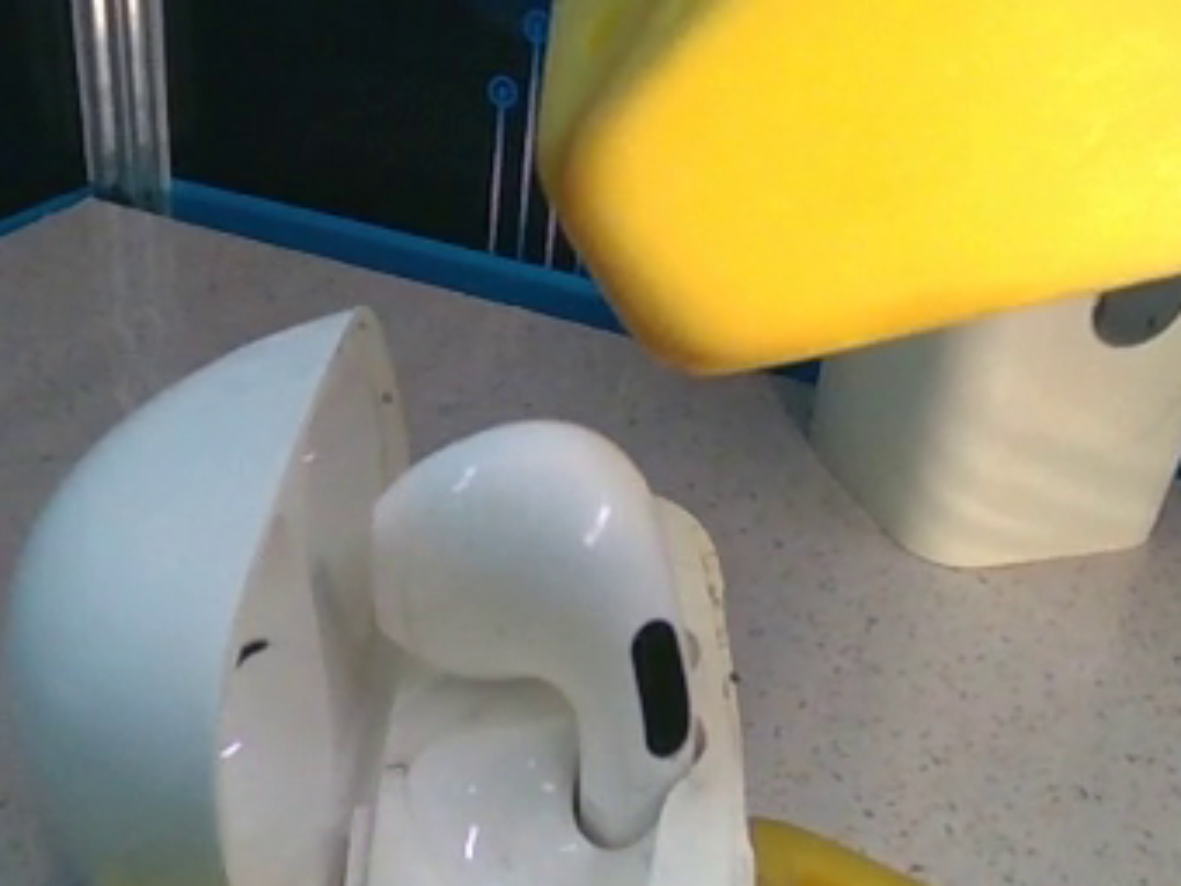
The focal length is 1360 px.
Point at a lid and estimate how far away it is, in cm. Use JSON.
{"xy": [192, 592], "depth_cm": 5.9}
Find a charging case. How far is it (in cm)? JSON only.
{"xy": [262, 780], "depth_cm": 6.0}
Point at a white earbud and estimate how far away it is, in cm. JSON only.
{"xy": [522, 564], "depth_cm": 6.7}
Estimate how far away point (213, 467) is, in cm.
6.6
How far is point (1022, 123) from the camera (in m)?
0.064
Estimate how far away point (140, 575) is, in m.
0.061
